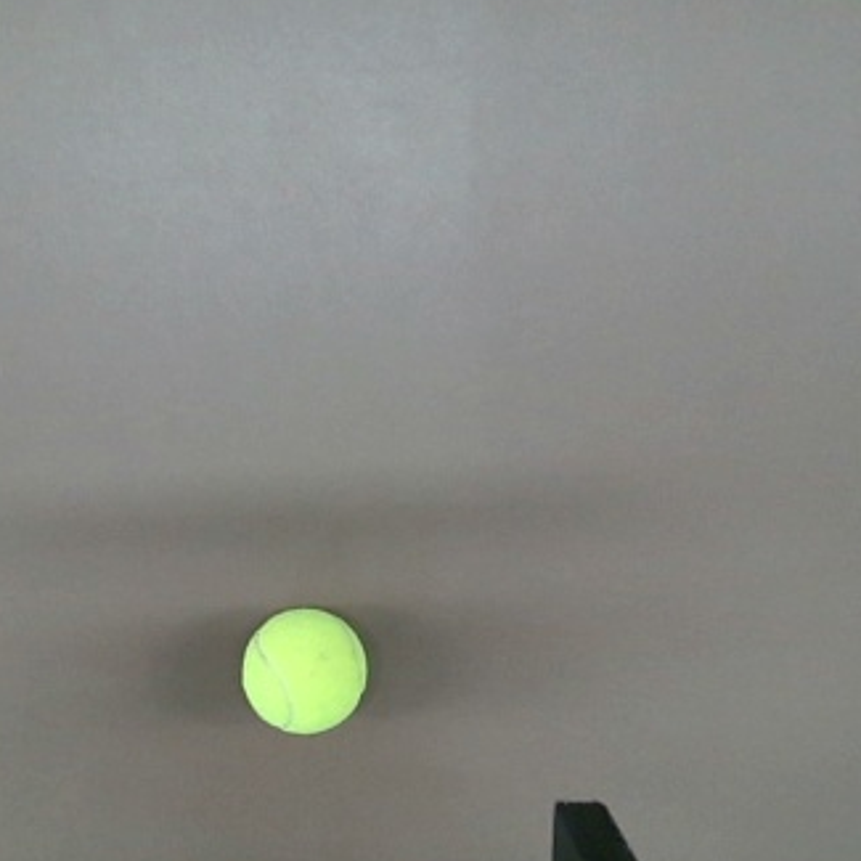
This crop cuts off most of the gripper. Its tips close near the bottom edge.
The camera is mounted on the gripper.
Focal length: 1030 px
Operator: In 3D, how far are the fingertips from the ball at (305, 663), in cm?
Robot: 35
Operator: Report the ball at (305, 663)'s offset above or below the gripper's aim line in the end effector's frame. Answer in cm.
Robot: 8 down
